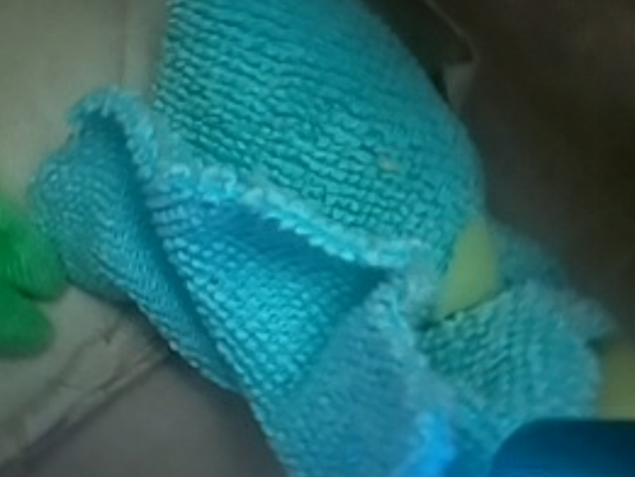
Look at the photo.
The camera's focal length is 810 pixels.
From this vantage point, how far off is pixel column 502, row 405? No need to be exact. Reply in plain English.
100 millimetres.

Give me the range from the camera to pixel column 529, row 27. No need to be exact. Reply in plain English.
152 millimetres, roughly.

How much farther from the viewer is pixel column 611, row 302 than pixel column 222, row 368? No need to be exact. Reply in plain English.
The gap is 45 millimetres.

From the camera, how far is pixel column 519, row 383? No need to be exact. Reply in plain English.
103 millimetres or so.

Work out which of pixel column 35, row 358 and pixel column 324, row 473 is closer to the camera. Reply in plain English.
Pixel column 324, row 473 is closest.

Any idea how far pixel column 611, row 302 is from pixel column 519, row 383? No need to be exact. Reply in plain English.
Roughly 67 millimetres.

